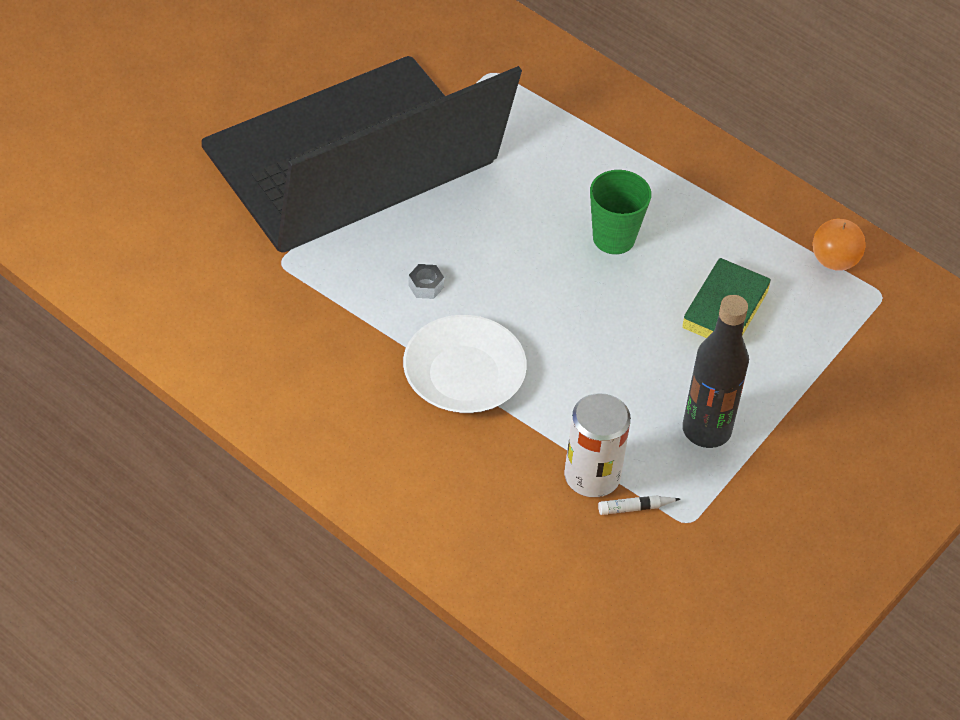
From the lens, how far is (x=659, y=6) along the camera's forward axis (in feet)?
14.14

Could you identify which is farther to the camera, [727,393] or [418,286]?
[418,286]

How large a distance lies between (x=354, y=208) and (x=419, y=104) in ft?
0.74

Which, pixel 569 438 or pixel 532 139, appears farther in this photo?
pixel 532 139

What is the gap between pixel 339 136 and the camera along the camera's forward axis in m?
2.78

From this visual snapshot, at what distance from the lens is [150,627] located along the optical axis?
132.96 inches

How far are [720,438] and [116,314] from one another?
749 mm

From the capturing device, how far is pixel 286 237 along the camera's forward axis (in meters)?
2.64

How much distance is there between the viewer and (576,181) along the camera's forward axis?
277.1 centimetres

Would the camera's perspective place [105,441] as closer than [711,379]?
No

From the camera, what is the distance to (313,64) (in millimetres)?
2880

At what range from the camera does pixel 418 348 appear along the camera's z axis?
8.427 ft

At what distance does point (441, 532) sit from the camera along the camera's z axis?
2429 millimetres

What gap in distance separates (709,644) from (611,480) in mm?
223

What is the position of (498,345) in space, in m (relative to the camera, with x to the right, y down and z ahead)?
(0.022, -0.018, 2.583)

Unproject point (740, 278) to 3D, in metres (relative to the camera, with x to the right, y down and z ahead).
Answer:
(0.325, -0.102, 2.649)

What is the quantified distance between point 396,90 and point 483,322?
1.370 feet
